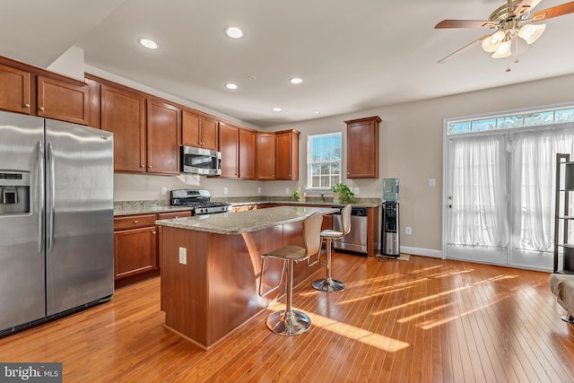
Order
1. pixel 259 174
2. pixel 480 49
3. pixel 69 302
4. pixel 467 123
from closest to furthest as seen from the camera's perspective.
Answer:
pixel 69 302 → pixel 480 49 → pixel 467 123 → pixel 259 174

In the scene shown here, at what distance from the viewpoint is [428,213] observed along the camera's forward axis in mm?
4316

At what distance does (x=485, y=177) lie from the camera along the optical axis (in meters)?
3.88

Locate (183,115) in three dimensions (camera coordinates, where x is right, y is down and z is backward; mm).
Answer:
(-1623, -1194, -3881)

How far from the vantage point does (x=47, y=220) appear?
2145mm

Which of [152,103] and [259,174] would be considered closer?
[152,103]

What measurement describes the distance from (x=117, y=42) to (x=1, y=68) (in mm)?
938

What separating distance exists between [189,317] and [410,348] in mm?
1665

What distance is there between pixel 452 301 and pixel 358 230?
1.90 m

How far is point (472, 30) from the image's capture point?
2387 millimetres

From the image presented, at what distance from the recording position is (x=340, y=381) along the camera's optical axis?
151 centimetres

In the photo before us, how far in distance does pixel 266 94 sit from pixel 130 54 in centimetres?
191

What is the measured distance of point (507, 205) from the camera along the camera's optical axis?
375 centimetres

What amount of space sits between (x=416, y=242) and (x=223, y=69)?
417 cm

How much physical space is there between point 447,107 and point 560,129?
142 cm

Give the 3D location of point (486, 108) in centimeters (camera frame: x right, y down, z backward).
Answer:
(313, -131, -388)

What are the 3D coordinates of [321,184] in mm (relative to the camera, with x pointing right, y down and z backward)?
(762, -158, -5465)

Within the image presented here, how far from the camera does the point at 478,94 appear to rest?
3.94 meters

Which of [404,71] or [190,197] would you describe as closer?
[404,71]

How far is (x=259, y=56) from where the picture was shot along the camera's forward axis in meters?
2.88

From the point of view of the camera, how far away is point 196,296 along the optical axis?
1846mm

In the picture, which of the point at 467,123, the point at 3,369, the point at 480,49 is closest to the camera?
the point at 3,369
